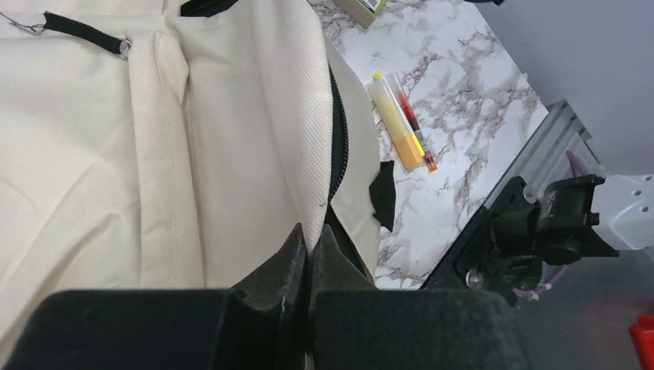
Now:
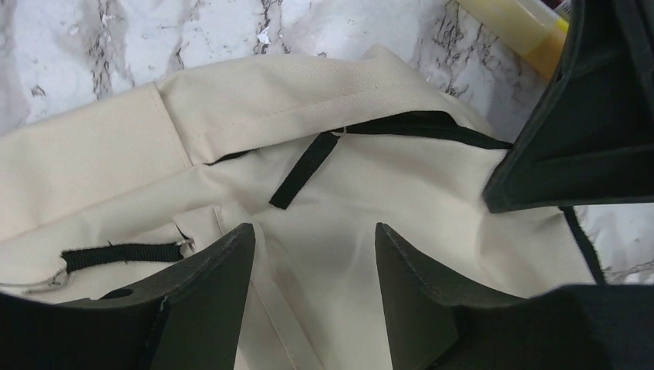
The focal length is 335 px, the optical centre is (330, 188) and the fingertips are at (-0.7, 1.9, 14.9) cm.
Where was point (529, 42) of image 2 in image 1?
[397, 136]
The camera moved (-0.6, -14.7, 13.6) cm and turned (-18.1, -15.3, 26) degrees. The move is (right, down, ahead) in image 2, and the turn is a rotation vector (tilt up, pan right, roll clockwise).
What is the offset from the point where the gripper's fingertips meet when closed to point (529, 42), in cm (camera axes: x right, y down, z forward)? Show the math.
Match in image 1: (397, 136)
Lens distortion: small
With the camera's turn undone = (397, 136) rotated by (18.1, 15.3, -26) degrees = (446, -44)
Parallax in y = -44 - 42 = -86 px
Pixels from centre = -44 - 188 = -232 px
Depth = (focal length · move down - pixels from centre · move ahead) / parallax = (335 · (-14.7) - (-232) · 13.6) / (-86) = (-4924.5 - (-3155.2)) / (-86) = -1769.3 / (-86) = 20.6 cm
Right of the camera ≈ 12.5 cm
Down from the camera ≈ -9.1 cm
Offset = (right, down, depth) - fingertips = (12.5, -9.1, 20.6) - (-0.7, 1.9, 14.9) = (13.2, -11.0, 5.7) cm
Between the fingers? no
